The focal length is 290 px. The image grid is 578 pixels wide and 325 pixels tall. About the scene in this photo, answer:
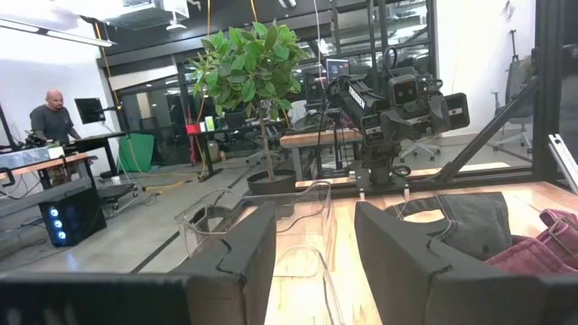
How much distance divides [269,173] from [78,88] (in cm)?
489.9

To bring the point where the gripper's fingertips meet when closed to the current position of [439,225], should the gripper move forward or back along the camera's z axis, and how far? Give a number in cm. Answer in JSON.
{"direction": "forward", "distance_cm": 20.9}

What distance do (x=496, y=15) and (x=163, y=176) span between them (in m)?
5.407

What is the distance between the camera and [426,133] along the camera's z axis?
1.745ft

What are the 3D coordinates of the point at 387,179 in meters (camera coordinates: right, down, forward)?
(0.246, 0.035, 0.743)

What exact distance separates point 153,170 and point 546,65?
5.608m

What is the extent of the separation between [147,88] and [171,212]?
2.568 meters

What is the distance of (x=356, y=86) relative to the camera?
0.760m

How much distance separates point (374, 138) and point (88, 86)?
5.241 meters

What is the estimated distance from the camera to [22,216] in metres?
3.017

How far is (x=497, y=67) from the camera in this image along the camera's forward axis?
3674mm

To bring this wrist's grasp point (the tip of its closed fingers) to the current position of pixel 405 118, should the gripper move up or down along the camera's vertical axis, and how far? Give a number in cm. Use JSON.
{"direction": "up", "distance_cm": 10.6}

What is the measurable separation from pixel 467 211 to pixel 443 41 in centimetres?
450.9

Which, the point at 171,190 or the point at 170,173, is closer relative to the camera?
the point at 171,190

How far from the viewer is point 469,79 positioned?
3.913 meters

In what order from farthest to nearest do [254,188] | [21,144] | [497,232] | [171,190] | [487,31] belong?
[171,190] > [487,31] > [21,144] > [254,188] > [497,232]

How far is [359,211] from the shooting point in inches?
3.95

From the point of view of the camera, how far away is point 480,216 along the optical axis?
1.058 ft

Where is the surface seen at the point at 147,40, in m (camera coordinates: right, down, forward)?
(-2.353, -2.060, 4.768)

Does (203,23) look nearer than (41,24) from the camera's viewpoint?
No

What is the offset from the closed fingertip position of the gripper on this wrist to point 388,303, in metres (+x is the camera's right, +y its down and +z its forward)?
(0.017, 0.019, -0.030)

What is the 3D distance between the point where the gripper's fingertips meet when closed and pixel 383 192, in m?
0.665

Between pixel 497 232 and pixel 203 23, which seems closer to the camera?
pixel 497 232

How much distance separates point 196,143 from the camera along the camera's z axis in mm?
5207

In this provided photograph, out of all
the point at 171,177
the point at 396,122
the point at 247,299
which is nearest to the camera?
the point at 247,299

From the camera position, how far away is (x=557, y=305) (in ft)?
0.120

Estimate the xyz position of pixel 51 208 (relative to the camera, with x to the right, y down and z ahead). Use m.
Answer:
(-2.394, 0.436, 2.898)
